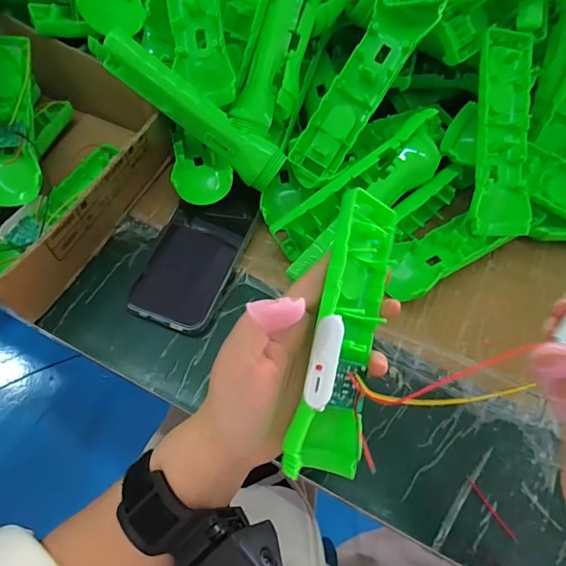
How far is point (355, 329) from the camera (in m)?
0.23
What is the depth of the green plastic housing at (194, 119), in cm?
34.9
